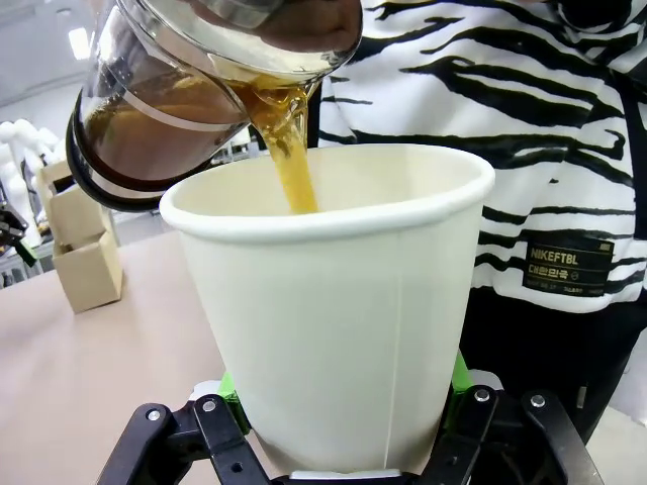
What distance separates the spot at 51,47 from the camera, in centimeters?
288.4 cm
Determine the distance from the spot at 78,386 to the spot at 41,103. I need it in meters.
6.557 m
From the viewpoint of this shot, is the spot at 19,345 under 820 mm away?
Yes
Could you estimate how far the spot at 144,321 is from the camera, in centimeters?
41.7 cm
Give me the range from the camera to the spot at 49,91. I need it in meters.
4.439 m
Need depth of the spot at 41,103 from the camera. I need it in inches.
174.1 in
